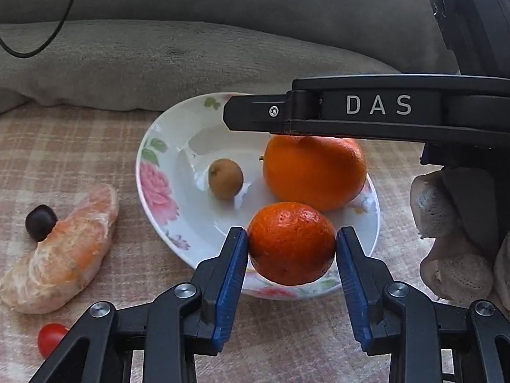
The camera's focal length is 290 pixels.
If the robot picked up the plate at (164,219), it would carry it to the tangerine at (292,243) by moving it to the right in the frame.
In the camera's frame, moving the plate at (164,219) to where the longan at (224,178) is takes 2.5 centimeters right, 2.0 centimeters up and 4.5 centimeters forward.
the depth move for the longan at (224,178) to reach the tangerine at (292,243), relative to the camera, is closer
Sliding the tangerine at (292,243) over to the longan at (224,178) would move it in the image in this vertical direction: up.
